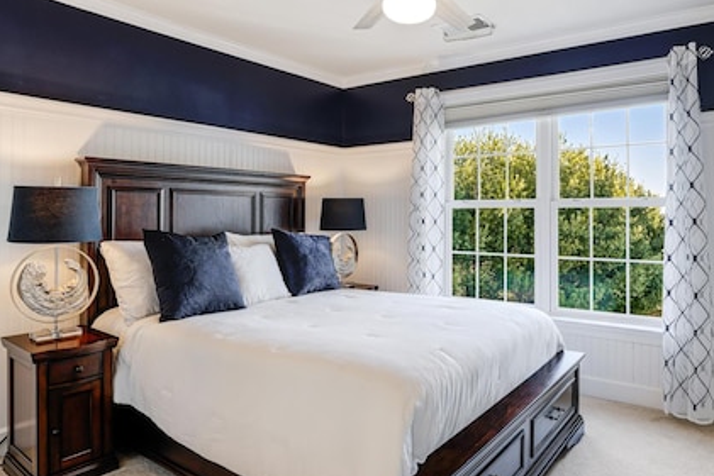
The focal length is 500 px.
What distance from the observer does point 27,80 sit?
300 centimetres

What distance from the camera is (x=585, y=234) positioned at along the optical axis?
144 inches

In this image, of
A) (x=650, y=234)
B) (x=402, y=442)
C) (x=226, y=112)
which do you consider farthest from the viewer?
(x=226, y=112)

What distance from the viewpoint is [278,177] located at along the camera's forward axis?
4.23 metres

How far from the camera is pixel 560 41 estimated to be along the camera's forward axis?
3587 mm

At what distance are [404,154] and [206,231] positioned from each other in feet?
6.07

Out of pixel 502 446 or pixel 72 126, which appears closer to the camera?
pixel 502 446

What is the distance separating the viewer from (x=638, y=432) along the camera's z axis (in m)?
2.93

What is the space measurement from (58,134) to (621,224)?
12.2 feet

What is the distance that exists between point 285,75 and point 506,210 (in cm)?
225

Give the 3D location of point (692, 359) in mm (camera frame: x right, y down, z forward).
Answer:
(2114, 767, 3010)

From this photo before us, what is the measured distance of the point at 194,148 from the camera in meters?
3.78

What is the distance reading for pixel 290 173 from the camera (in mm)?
4488

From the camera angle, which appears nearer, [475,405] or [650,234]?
[475,405]

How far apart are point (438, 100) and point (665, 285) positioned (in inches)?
88.1

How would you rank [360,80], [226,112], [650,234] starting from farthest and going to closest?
[360,80]
[226,112]
[650,234]

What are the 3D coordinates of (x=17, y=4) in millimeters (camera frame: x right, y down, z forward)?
(-1864, -1302, 2950)

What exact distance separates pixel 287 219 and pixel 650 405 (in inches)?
121

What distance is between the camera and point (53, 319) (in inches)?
113

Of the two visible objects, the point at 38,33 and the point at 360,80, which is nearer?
the point at 38,33

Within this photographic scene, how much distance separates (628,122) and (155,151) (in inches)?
131

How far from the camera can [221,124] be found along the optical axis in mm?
3980

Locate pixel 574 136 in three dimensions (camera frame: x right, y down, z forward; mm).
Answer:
(1665, -780, 3702)
